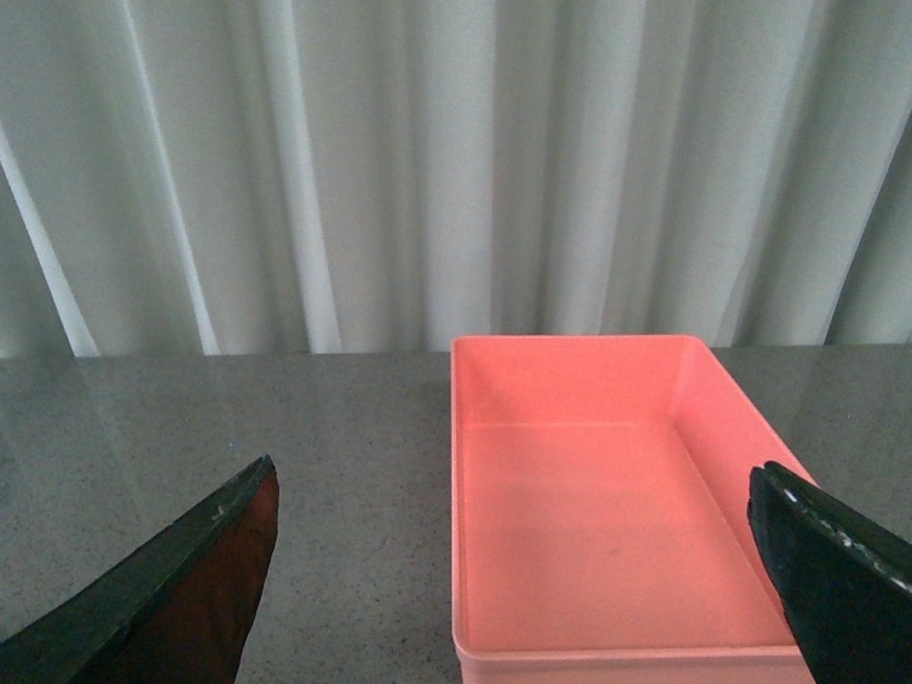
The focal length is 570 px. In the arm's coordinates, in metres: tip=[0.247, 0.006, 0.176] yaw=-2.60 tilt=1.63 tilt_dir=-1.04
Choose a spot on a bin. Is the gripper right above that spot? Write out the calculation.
Bin: pixel (456, 499)
Spot straight below the gripper: below the picture
Error right in the picture: about -0.012 m
Error up in the picture: about 0.196 m
Picture right, in the arm's axes = (cos(yaw), sin(yaw)) = (cos(-2.60), sin(-2.60)) = (-0.857, -0.516)
Picture up, in the arm's axes = (-sin(yaw), cos(yaw)) = (0.516, -0.857)
Move = error right * picture right + error up * picture up = -0.012 * (-0.857, -0.516) + 0.196 * (0.516, -0.857) = (0.111, -0.162) m
Goal = tip + move = (0.247, 0.006) + (0.111, -0.162) = (0.358, -0.156) m
Distance to move = sqrt(0.111^2 + (-0.162)^2) = 0.196 m
Lined up (within 0.02 m)? 0.196 >= 0.02, so no
